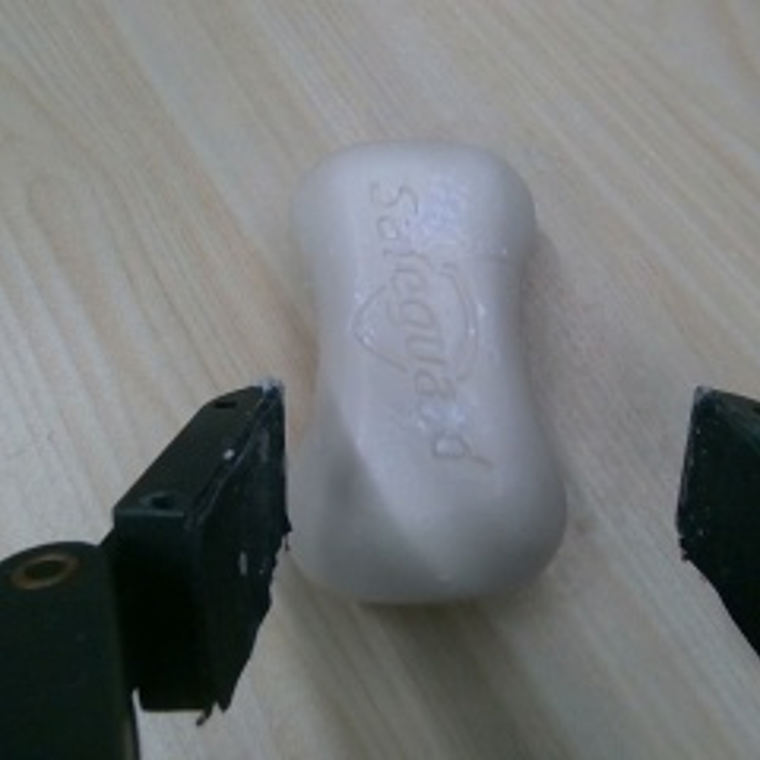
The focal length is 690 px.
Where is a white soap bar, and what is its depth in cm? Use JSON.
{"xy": [425, 486], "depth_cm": 11.7}
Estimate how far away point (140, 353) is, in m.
0.15
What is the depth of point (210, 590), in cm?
6.9
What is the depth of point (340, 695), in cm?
13.5
